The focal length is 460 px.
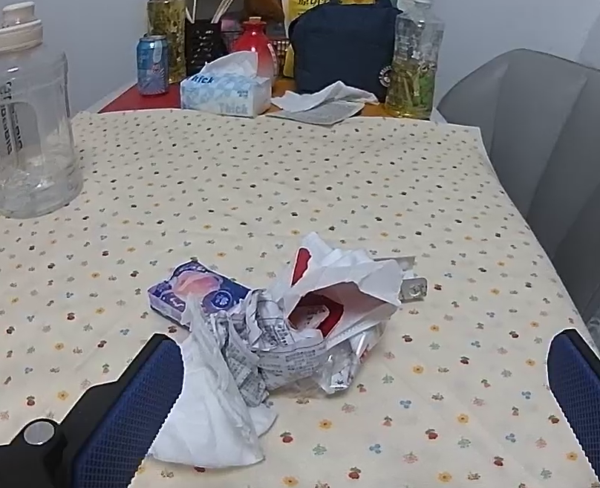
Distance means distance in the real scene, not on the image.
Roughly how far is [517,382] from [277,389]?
0.171 m

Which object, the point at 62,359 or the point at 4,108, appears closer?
the point at 62,359

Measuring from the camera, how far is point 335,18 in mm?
778

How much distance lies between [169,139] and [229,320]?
0.466 m

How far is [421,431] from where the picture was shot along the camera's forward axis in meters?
0.266

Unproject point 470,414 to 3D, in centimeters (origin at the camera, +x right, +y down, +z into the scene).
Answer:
(10.9, 11.6, 27.4)

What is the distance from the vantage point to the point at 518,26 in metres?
1.043

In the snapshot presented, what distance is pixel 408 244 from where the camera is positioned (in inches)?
17.45

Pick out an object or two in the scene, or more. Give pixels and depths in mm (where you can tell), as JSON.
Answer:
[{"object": "blister pack", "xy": [415, 288], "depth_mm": 363}, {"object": "purple packet", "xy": [193, 291]}, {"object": "big clear jug", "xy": [21, 119]}, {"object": "tissue box", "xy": [227, 90], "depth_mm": 706}, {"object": "flowered tablecloth", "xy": [364, 475], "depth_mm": 241}, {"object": "navy bag", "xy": [341, 44], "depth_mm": 790}]

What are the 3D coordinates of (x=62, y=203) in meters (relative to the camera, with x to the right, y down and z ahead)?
(-0.277, -0.041, 0.479)

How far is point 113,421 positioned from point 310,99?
2.581 ft

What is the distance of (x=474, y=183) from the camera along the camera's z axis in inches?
22.46

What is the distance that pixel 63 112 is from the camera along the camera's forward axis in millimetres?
450

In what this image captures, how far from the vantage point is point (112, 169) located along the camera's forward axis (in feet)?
1.838

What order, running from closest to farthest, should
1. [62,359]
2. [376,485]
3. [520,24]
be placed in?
[376,485], [62,359], [520,24]

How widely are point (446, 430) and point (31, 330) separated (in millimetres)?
318

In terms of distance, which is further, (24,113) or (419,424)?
(24,113)

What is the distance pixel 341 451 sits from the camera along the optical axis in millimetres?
255
